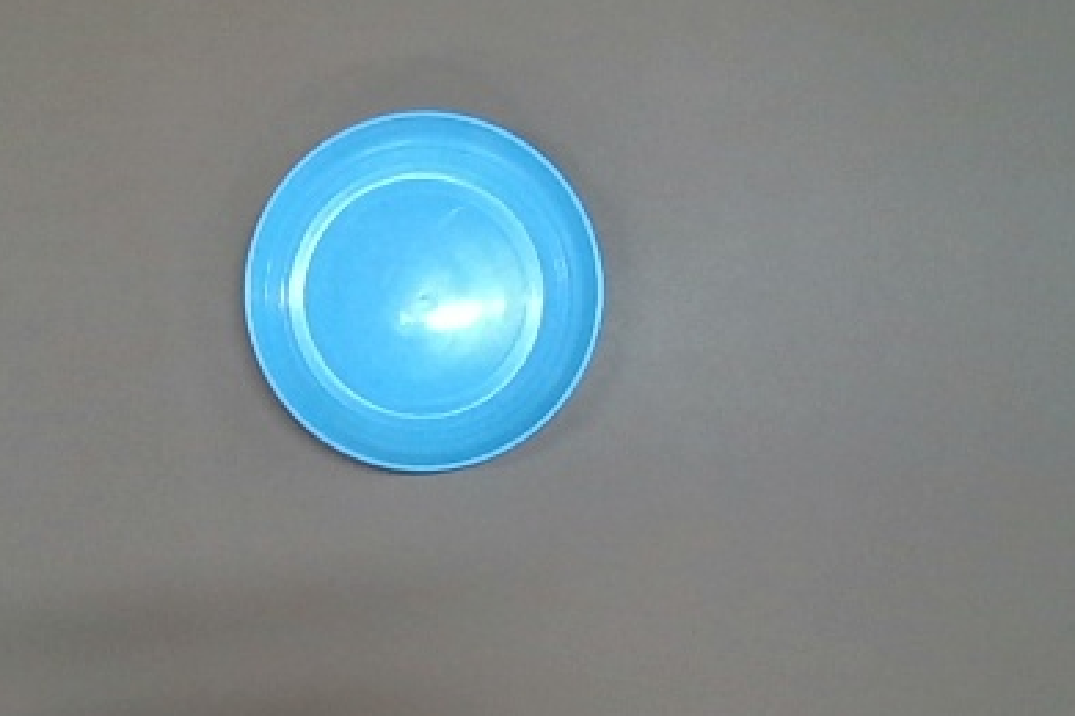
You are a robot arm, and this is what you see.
1. Before the grasp: does the blue plate @ (423, 257) fit within a 400 millimetres grip aperture?
Yes.
2. Where along the depth axis is the blue plate @ (423, 257), counting from the camera? Roughly is fine. Spell it out.
Six hundred two millimetres.
